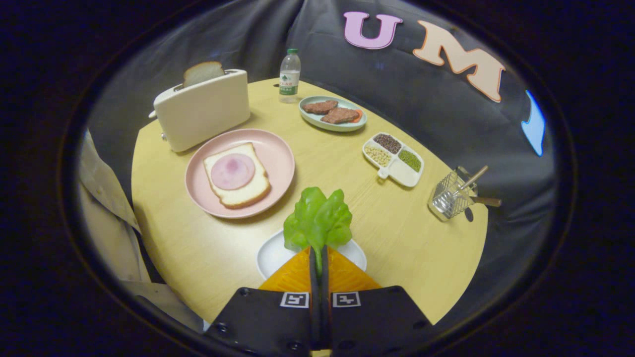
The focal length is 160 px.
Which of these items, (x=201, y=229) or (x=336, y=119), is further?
(x=336, y=119)

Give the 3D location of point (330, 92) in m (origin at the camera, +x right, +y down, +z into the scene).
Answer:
(0.036, -0.458, 0.601)

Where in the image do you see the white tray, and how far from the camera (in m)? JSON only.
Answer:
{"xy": [271, 255], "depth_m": 0.201}

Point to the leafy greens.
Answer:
(318, 223)

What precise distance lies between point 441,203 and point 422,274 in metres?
0.180

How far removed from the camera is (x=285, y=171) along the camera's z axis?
28.0 centimetres

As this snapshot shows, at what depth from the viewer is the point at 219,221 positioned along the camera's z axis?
0.221 m

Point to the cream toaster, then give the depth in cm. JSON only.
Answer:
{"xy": [203, 111], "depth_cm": 23.7}

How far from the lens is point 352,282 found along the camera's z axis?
8.1cm

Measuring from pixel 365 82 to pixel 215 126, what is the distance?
61.3cm

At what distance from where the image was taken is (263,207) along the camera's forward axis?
0.237 metres

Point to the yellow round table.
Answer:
[188, 248]

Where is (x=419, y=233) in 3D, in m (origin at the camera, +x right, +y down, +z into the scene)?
(0.197, 0.114, 0.272)

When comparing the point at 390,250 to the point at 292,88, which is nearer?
the point at 390,250

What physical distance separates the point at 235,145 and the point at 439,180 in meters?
0.524

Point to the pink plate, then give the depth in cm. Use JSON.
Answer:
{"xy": [281, 171], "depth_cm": 28.4}

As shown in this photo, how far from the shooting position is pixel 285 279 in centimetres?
8.6

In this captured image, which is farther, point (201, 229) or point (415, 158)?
point (415, 158)

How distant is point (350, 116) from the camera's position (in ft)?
1.415

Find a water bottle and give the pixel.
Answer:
(289, 75)

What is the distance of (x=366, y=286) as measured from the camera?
75 mm

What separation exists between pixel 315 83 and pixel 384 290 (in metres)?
0.939

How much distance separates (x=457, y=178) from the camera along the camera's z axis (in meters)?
0.247
